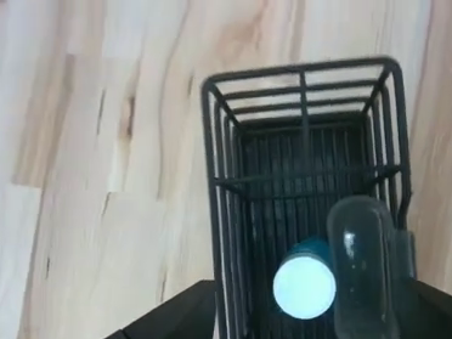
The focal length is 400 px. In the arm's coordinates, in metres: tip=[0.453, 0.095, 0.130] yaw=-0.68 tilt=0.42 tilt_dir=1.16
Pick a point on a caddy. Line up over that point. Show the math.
Caddy: pixel (303, 231)
Where the gripper would land: (313, 280)
Gap right in the picture ≈ -0.009 m
Gap up in the picture ≈ 0.020 m
Picture right, in the arm's axes = (cos(yaw), sin(yaw)) = (cos(-0.68), sin(-0.68)) = (0.778, -0.629)
Picture up, in the arm's axes = (-sin(yaw), cos(yaw)) = (0.629, 0.778)
Move = gap right · picture right + gap up · picture up = -0.009 · (0.778, -0.629) + 0.020 · (0.629, 0.778) = (0.006, 0.021) m
New position = tip + move = (0.453, 0.095) + (0.006, 0.021) = (0.459, 0.116) m
Distance to move = √(0.006² + 0.021²) = 0.022 m
Lined up before the move (within 0.02 m)? 0.022 ≥ 0.02, so no
